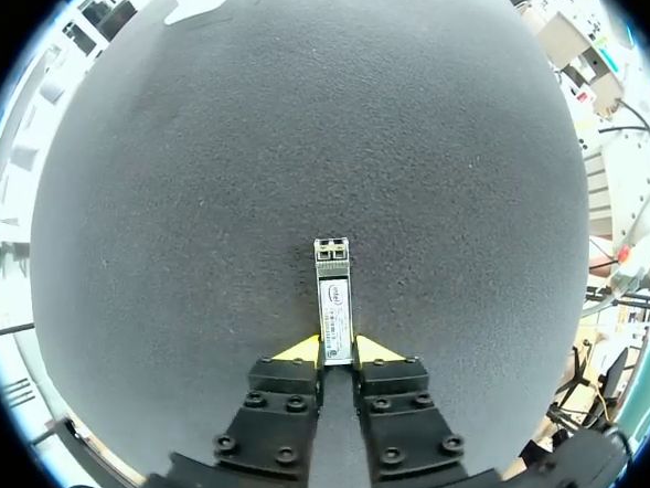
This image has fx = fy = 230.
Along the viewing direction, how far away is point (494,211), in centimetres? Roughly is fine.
Looks like 10 cm.
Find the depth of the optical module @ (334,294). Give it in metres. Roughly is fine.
I'd say 0.10 m.
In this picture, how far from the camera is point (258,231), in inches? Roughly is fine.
Roughly 4 in from the viewpoint.
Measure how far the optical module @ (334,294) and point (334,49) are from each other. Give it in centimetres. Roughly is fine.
I'd say 14 cm.
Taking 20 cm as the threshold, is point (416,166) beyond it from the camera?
No
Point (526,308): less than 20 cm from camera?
Yes
